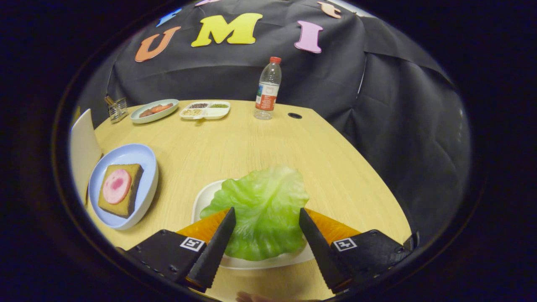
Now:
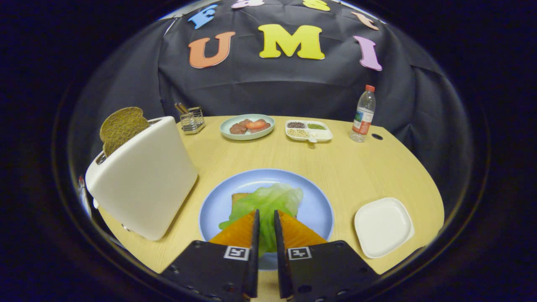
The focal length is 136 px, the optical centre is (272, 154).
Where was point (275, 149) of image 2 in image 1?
[162, 129]
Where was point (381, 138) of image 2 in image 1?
[300, 117]
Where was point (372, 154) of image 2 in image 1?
[271, 131]
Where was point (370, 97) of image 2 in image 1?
[273, 69]
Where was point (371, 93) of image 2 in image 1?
[276, 65]
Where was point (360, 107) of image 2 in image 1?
[262, 81]
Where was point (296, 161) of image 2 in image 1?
[172, 138]
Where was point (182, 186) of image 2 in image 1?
out of view
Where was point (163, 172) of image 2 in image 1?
out of view
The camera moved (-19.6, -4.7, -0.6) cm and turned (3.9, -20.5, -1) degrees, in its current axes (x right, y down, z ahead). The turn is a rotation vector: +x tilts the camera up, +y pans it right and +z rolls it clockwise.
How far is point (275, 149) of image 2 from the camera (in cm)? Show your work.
Same point in image 1: (162, 129)
Lens distortion: too large to triangulate
Depth ≈ 38.0 cm
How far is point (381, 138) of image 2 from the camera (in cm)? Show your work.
Same point in image 1: (300, 117)
Lens distortion: too large to triangulate
Depth ≈ 44.1 cm
